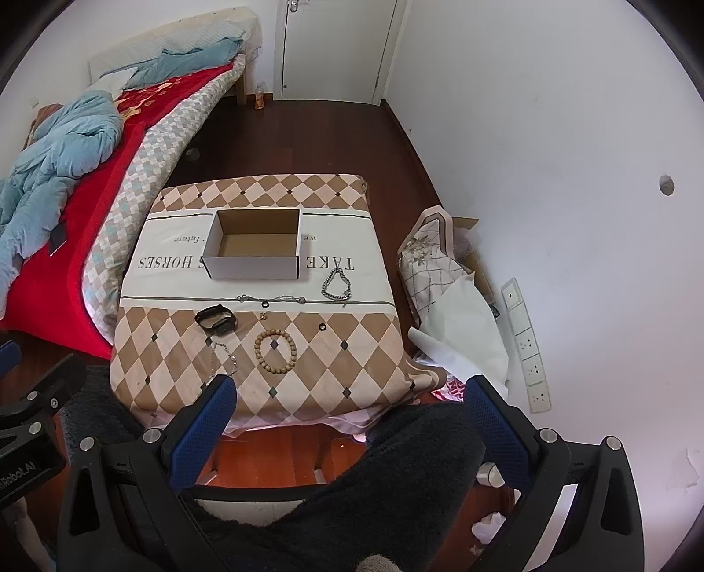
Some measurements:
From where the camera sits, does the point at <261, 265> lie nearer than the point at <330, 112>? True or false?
True
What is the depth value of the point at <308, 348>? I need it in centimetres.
About 45.2 cm
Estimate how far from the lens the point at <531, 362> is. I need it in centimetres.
About 69.6 cm
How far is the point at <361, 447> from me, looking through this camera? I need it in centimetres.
About 77.4 cm
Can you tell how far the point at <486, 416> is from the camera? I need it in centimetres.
About 8.6 cm
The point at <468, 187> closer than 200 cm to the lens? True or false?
True
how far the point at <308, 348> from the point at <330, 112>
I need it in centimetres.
About 204.2 cm
